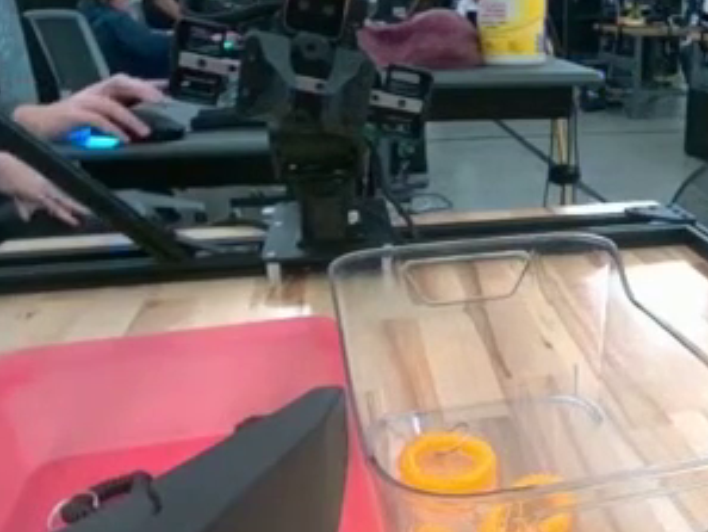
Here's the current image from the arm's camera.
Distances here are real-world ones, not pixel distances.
Determine the distance from pixel (702, 189) to pixel (141, 421).
281.2 cm
which is nearer, pixel (75, 60) or pixel (420, 401)
Pixel (420, 401)
Which is nearest the camera out of pixel (141, 421) and pixel (179, 44)?
Pixel (141, 421)
What's the extra depth of pixel (168, 110) beyond pixel (506, 475)?
80.3 cm
